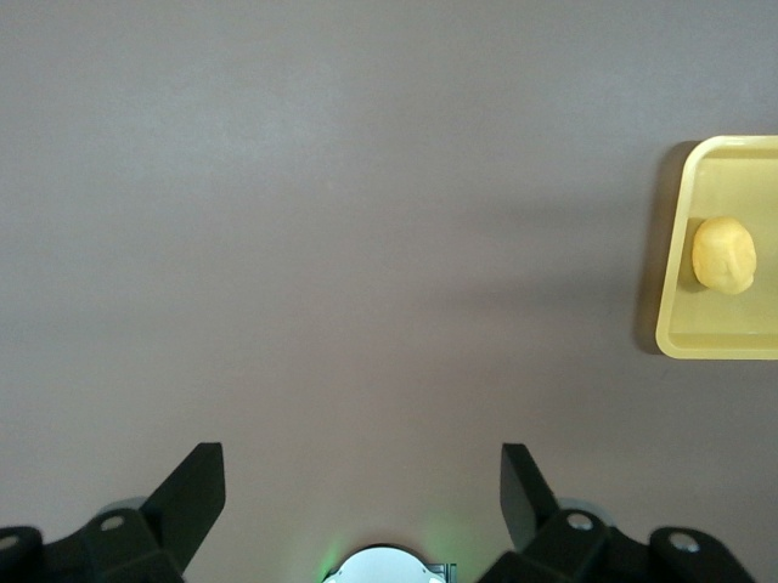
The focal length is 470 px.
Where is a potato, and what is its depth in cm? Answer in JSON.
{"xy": [722, 249], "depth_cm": 51.6}
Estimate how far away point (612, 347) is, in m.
0.597
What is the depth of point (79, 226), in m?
0.580
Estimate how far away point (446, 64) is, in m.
0.515
